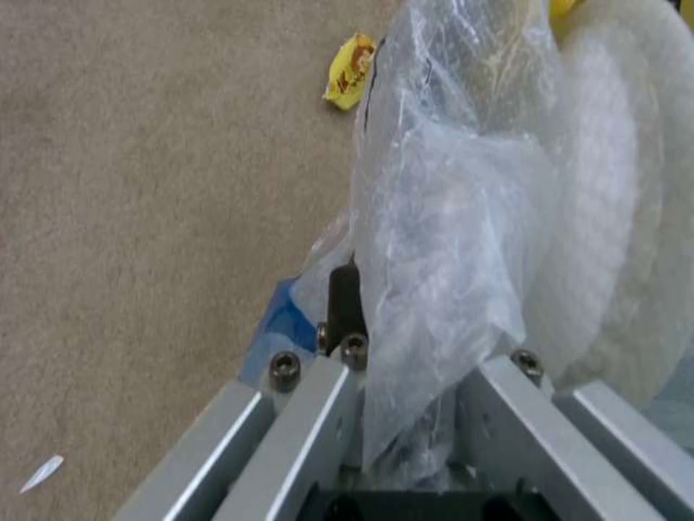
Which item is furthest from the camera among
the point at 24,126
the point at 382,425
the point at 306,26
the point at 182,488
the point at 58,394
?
the point at 306,26

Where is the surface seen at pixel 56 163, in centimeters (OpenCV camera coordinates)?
(-29.4, -7.6, 35.2)

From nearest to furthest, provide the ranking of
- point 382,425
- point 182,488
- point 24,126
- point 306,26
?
point 182,488 → point 382,425 → point 24,126 → point 306,26

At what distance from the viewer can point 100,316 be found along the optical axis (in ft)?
1.040

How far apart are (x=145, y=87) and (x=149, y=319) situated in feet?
0.676

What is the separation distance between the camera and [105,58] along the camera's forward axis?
395mm

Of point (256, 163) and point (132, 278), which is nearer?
point (132, 278)

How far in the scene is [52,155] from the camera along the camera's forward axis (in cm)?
35.3

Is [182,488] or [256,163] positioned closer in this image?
[182,488]

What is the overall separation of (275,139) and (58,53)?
0.819ft

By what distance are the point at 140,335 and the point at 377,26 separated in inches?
16.36

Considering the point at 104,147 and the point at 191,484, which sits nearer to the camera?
the point at 191,484

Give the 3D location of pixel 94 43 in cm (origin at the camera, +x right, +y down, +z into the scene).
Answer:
(-28.9, -19.0, 39.8)

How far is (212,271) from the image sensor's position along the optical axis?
35.0cm

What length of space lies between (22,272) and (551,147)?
16.44 inches

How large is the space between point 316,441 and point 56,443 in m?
0.326

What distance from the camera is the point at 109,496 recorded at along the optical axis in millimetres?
281

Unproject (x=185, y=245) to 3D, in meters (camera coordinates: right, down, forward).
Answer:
(-0.162, -0.013, 0.352)

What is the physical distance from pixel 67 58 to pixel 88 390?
0.282 m

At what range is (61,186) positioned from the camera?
34.6cm

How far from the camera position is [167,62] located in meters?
0.409

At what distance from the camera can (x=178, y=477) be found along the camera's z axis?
0.062 metres

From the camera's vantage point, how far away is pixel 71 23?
40.0 cm
